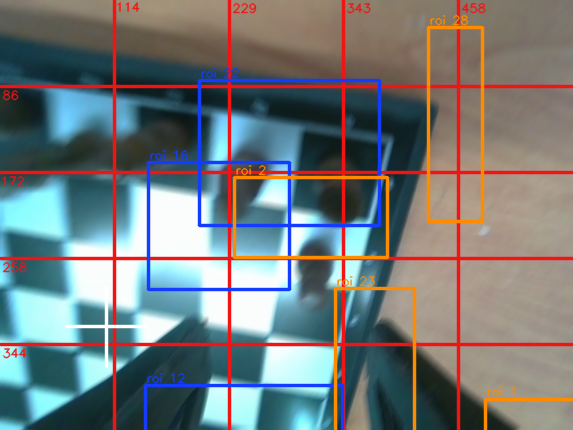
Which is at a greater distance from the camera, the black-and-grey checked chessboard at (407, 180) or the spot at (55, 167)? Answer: the black-and-grey checked chessboard at (407, 180)
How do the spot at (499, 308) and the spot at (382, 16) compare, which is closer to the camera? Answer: the spot at (382, 16)
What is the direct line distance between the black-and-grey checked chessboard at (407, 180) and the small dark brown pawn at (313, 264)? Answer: around 2 in
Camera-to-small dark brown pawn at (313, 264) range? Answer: around 5 in
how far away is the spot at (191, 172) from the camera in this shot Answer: around 5 in
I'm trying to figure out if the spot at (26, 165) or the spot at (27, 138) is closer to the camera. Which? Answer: the spot at (26, 165)
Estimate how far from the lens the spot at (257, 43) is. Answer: around 5 in
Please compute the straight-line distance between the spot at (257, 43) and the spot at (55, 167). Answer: around 3 in
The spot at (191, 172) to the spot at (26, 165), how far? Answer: around 2 in
